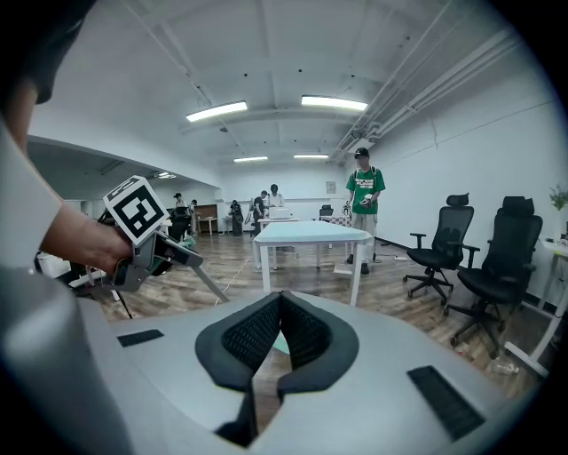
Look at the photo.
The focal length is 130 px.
Q1. depth from camera for point (x=230, y=210)
Report lengths in metres.
A1. roughly 5.23 m

Q2. depth from camera for point (x=313, y=273)
Report lengths in metres.
A2. roughly 1.88 m

Q3. depth from camera for point (x=290, y=204)
Report lengths in metres.
A3. roughly 5.53 m

Q4. depth from camera for point (x=230, y=227)
Report lengths in metres.
A4. roughly 5.61 m

Q5. depth from camera for point (x=219, y=212)
Report lengths in metres.
A5. roughly 5.53 m

Q6. depth from camera for point (x=189, y=282)
Report lengths in metres.
A6. roughly 1.55 m

Q7. In this picture, how far from the camera is point (x=271, y=265) in metres?
A7. roughly 2.22 m

